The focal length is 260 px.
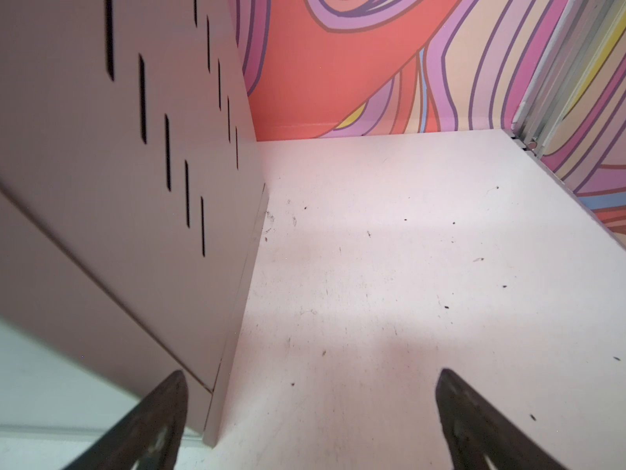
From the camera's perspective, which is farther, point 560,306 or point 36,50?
point 560,306

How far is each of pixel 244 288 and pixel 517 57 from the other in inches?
16.84

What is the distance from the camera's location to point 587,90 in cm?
32.0

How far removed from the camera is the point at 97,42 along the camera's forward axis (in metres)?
0.076

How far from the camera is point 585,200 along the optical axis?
1.065 ft

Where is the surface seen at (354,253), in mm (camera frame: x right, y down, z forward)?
(35, 16, 232)

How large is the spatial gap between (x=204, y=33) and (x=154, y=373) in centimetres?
16.0

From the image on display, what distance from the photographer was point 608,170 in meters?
0.299

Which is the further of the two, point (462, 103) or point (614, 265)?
point (462, 103)

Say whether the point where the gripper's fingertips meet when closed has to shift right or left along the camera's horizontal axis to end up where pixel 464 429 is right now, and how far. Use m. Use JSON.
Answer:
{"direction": "right", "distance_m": 0.049}

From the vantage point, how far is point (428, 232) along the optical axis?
244 mm

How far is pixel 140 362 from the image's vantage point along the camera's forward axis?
0.091 metres

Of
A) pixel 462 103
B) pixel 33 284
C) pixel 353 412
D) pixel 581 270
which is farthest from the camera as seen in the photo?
pixel 462 103

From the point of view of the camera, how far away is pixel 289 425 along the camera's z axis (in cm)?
15.0

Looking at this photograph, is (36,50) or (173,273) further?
(173,273)

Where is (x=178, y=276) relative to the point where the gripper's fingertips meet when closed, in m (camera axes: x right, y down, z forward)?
(-0.057, -0.033, 0.022)

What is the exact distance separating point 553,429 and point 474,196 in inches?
7.57

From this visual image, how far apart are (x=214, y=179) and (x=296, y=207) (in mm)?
130

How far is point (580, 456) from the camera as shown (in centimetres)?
13.6

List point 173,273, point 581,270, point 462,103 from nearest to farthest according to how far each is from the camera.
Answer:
point 173,273
point 581,270
point 462,103

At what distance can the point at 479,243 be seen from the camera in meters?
0.232

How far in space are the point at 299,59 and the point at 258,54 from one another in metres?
0.056

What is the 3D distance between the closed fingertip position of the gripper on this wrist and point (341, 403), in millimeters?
78

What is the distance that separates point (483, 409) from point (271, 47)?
0.396m

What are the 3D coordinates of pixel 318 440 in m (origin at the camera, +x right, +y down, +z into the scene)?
(0.003, 0.106, 0.145)

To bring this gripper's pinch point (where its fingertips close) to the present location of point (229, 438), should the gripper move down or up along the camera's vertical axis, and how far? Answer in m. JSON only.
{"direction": "down", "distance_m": 0.057}

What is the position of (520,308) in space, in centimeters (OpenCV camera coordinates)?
(14.8, 4.9, 19.0)
